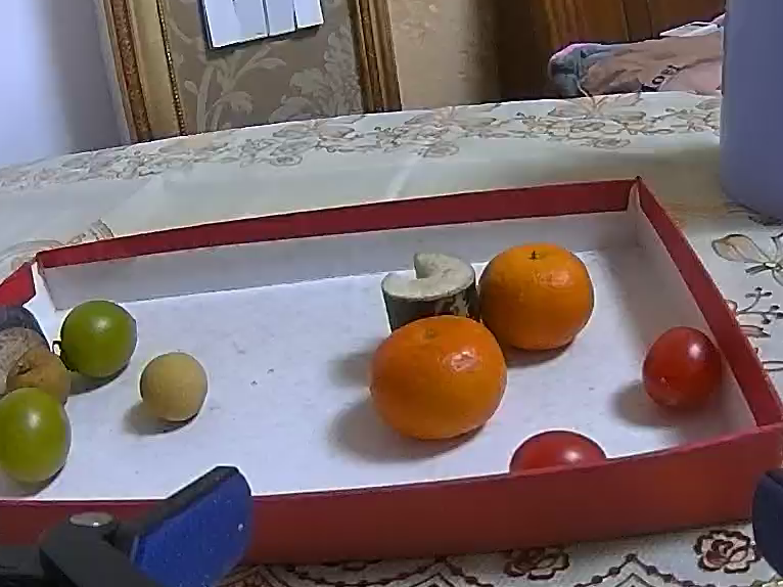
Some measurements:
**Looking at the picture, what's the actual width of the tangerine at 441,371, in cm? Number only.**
4.3

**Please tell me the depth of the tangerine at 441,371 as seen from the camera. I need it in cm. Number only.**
23.3

